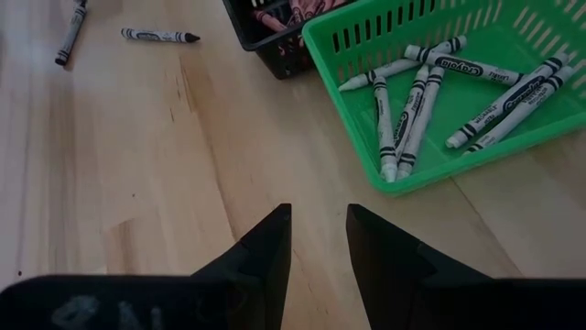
Horizontally speaking, is the green tray located at 513,38 right of the tool tip?
yes
Along the approach axis only, how far from the fingertips to the green tray located at 513,38?
12.1 centimetres
How much should the hand move up or down, in its own frame, to line up with the green tray located at 513,38?
up 7.0 centimetres
